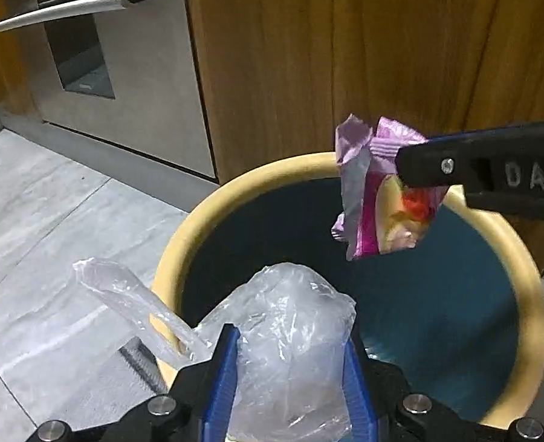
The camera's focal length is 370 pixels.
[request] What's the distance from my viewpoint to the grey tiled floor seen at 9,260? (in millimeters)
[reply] I'd say 615 mm.
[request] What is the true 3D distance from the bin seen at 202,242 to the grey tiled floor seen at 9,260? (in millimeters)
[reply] My estimate is 603 mm.
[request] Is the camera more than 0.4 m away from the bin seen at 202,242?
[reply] No.
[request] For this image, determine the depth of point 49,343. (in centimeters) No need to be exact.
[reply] The camera is 48 cm from point 49,343.
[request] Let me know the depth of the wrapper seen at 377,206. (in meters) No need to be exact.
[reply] The depth is 0.18 m.
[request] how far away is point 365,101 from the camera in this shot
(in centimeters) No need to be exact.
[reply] The camera is 33 cm from point 365,101.
